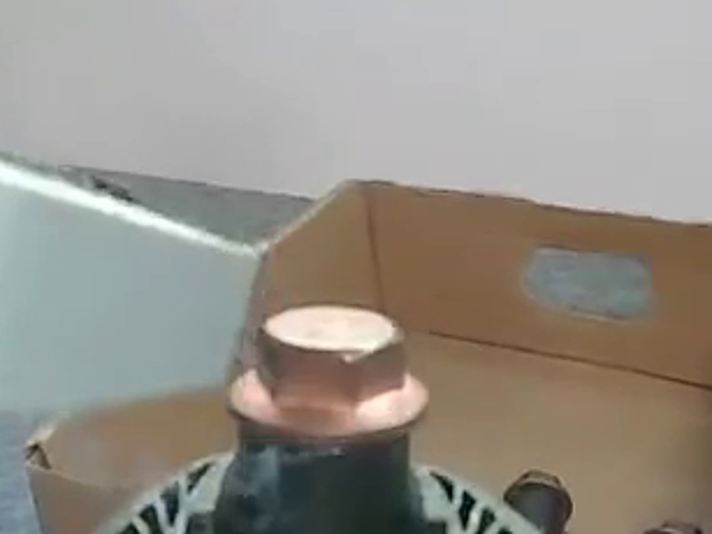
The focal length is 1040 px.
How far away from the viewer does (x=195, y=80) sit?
1.857 feet

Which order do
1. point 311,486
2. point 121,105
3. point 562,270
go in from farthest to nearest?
point 121,105 → point 562,270 → point 311,486

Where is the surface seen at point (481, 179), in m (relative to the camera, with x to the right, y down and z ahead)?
(0.061, -0.042, 0.506)

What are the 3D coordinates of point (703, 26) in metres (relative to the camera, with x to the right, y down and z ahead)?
(0.142, -0.098, 0.421)

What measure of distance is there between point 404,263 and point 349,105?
0.133 meters

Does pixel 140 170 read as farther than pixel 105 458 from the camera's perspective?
Yes

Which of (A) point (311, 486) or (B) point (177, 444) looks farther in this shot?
(B) point (177, 444)

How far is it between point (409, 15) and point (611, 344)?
0.617 feet

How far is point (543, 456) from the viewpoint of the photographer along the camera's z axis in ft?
1.173

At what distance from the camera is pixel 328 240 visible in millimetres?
394

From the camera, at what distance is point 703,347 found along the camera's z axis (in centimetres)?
37.1

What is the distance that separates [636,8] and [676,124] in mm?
52

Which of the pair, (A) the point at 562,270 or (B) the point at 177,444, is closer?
(B) the point at 177,444

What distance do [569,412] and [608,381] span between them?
0.080 feet

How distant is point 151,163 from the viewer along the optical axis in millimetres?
610

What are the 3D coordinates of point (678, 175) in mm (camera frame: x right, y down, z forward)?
(143, -41, 454)

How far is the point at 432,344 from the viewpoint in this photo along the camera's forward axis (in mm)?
430

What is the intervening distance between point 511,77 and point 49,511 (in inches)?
11.38

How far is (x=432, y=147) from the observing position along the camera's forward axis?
51.2cm

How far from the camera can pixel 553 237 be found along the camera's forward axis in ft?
1.261

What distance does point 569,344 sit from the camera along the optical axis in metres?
0.402

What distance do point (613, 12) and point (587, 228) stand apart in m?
0.115

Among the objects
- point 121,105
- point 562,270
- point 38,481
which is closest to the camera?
point 38,481
